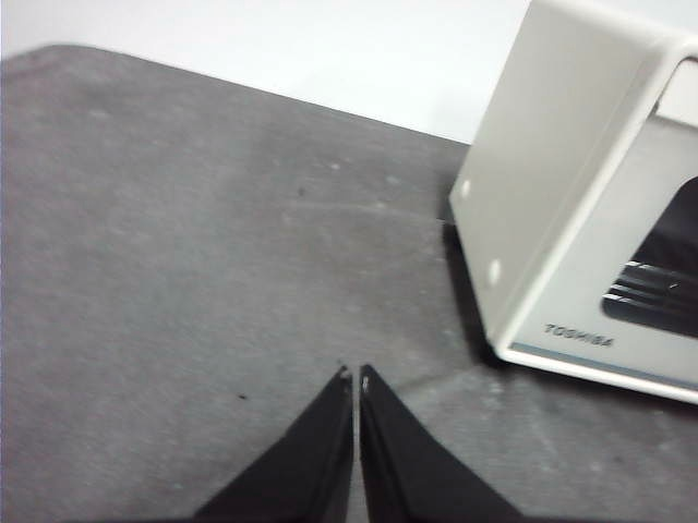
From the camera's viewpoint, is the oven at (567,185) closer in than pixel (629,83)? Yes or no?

no

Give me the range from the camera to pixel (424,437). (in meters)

0.085 m

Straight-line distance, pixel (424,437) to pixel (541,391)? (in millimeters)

256 mm

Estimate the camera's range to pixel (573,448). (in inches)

11.1 in

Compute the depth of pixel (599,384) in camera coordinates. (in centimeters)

33.7 cm

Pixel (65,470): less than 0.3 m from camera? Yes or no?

yes

